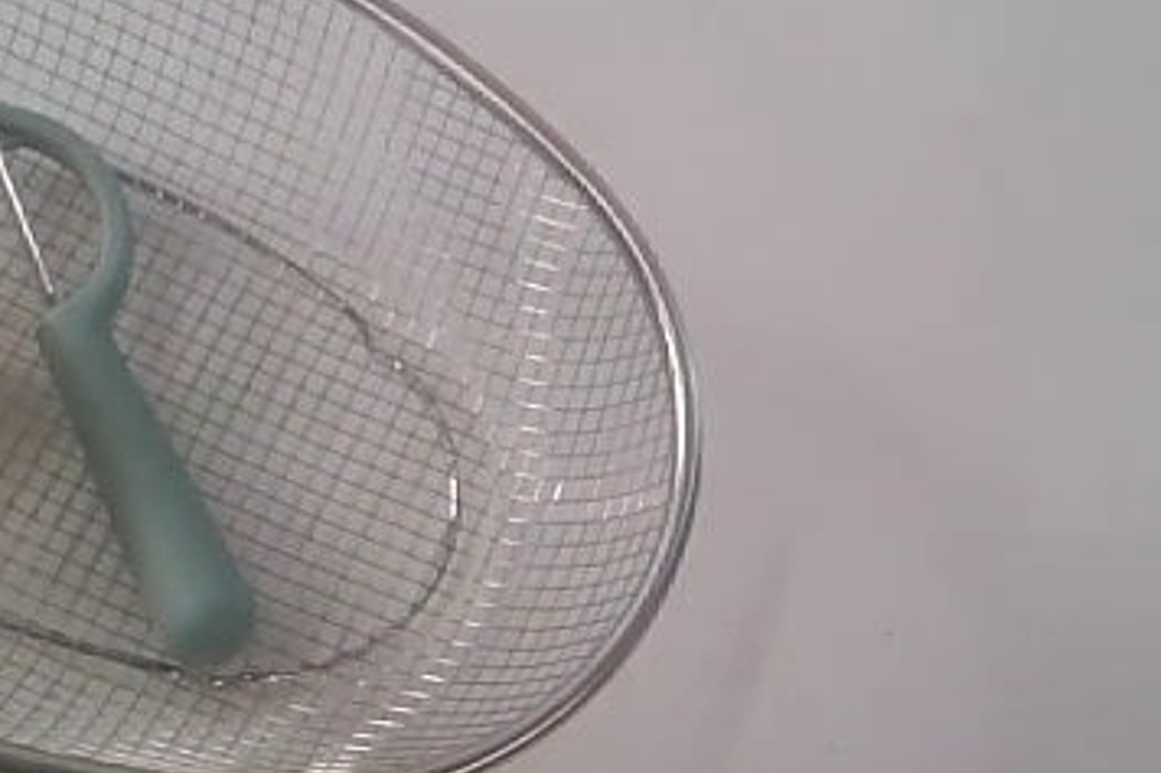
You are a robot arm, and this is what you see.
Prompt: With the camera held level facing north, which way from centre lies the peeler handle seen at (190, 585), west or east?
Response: West.

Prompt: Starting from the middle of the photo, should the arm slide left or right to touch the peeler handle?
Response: Left.

